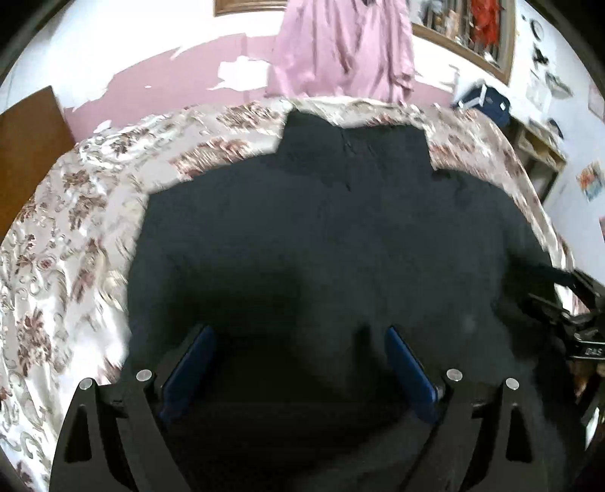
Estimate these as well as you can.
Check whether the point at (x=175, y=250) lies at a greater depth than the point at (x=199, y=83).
no
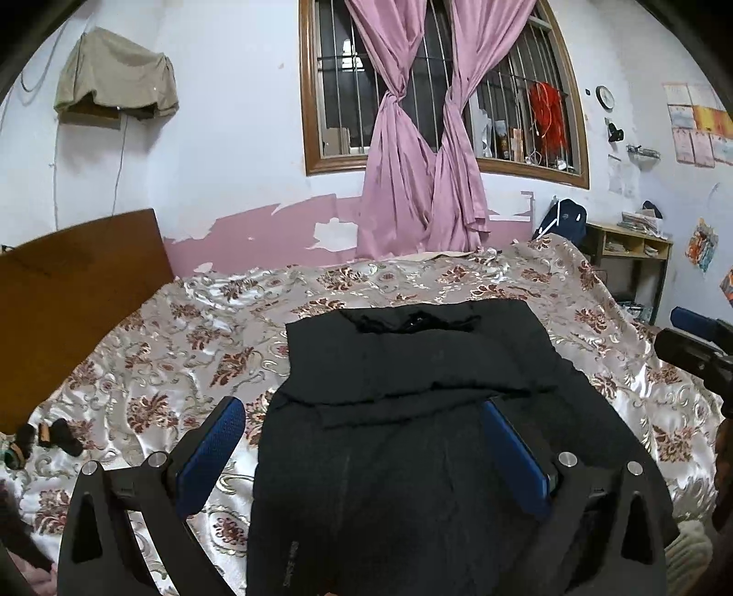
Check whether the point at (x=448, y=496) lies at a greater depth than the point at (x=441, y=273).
no
